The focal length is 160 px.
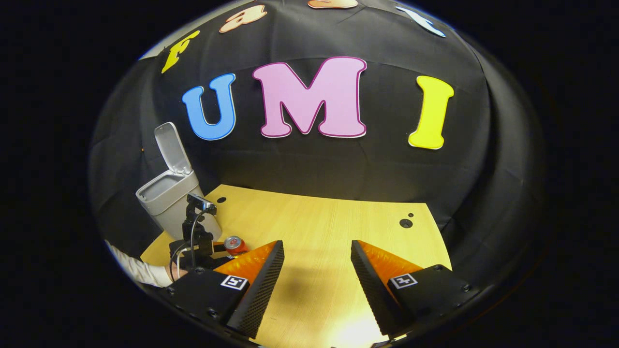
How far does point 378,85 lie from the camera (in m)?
0.353

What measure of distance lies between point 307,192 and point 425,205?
54.5cm

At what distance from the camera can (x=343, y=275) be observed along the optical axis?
0.335 m

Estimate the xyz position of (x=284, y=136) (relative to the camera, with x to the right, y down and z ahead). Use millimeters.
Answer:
(-97, -167, 520)

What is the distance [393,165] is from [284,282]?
55.0 centimetres

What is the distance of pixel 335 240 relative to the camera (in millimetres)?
457

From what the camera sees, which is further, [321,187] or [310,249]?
[321,187]

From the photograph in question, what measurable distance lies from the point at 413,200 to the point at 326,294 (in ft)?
1.796

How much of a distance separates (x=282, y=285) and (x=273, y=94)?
645mm

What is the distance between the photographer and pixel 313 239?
0.467 m

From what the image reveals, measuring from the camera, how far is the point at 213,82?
406 millimetres

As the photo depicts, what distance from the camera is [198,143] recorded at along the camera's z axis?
607 mm

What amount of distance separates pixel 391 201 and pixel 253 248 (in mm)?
581

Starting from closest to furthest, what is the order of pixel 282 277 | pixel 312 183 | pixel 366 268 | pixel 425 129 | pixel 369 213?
pixel 366 268 < pixel 282 277 < pixel 425 129 < pixel 369 213 < pixel 312 183

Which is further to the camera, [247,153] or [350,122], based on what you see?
[247,153]

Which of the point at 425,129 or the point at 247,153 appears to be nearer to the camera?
the point at 425,129

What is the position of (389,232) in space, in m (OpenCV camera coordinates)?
(0.268, 0.212, 0.460)

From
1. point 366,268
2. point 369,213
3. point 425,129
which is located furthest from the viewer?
point 369,213

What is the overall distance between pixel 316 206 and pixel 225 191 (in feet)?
1.686

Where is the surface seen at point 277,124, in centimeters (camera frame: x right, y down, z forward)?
(-11.8, -20.9, 49.5)

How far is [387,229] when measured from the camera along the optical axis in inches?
18.64

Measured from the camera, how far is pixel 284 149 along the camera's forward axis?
55.5 centimetres

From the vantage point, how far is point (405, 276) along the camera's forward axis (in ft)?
0.206
